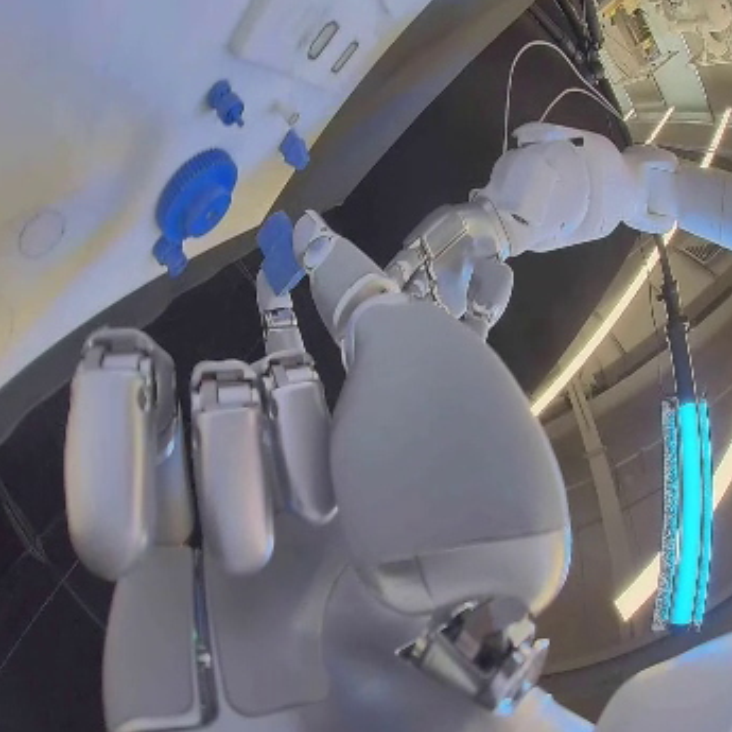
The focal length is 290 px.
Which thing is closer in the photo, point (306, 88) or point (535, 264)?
point (306, 88)

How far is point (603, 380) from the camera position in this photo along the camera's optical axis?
273.8 cm

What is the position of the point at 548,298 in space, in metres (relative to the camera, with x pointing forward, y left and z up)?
(1.064, -0.780, 0.215)

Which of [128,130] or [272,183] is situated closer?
[128,130]

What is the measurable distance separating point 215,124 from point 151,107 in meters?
0.051

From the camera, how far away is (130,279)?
0.162m

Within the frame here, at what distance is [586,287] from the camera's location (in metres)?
1.077

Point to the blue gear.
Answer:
(196,194)

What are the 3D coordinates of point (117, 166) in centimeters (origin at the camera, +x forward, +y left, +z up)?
(8.5, 11.3, 7.0)

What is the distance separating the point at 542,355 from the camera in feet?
3.772

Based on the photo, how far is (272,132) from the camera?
18.3cm

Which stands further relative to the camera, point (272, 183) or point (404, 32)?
point (272, 183)

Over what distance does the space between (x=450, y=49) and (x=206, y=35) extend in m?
0.399

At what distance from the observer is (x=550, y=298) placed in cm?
106.6

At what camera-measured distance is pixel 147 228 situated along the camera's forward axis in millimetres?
140

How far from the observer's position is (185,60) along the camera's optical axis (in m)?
0.075

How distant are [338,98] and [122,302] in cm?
23.7

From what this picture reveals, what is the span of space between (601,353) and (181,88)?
3962 mm
